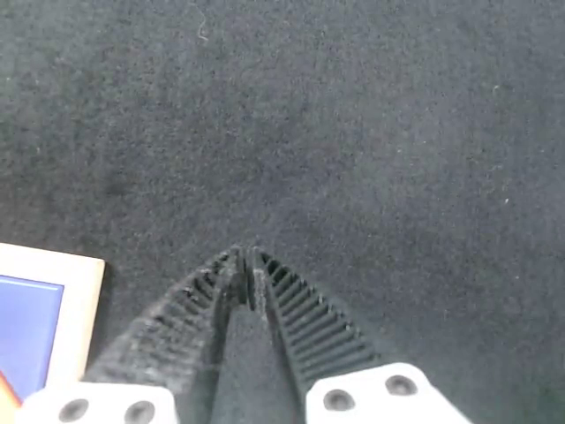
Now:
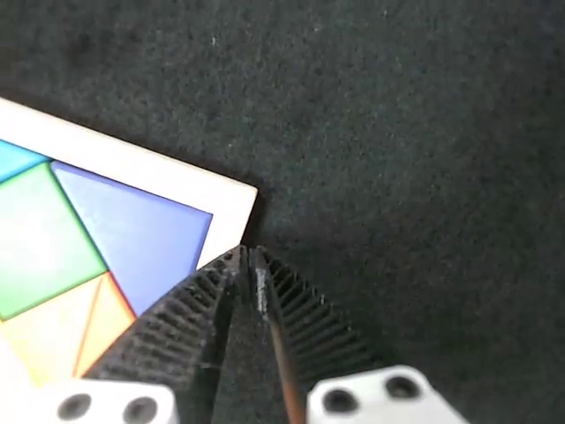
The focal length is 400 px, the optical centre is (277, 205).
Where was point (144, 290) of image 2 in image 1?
[11, 353]
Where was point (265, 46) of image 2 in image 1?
[77, 144]
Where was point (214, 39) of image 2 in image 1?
[38, 148]
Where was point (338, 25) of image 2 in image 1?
[127, 118]
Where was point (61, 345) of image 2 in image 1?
out of view
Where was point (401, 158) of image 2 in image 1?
[198, 198]
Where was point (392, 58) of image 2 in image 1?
[172, 131]
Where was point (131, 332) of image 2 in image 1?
on the gripper
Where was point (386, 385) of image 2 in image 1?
on the gripper
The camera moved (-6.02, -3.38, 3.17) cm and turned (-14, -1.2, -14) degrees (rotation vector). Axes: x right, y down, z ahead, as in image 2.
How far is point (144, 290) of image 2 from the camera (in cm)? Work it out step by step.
Same point in image 1: (11, 353)
Lens distortion: small
Corrected for the turn = (11, 353) rotated by (14, 1.2, 14) degrees = (18, 186)
Disparity in x = 18 - 144 = -126 px
Pixels from centre = 18 - 277 = -259 px
Depth = (focal length * move right - pixels from centre * move ahead) / disparity = (400 * (-6.02) - (-259) * 3.17) / (-126) = (-2408 - (-821.03)) / (-126) = -1586.97 / (-126) = 12.6 cm
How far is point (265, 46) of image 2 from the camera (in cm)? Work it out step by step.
Same point in image 1: (77, 144)
Lens distortion: small
Corrected for the turn = (77, 144) rotated by (14, 1.2, 14) degrees = (105, -11)
Disparity in x = 105 - 265 = -160 px
Pixels from centre = 105 - 277 = -172 px
Depth = (focal length * move right - pixels from centre * move ahead) / disparity = (400 * (-6.02) - (-172) * 3.17) / (-160) = (-2408 - (-545.24)) / (-160) = -1862.76 / (-160) = 11.6 cm
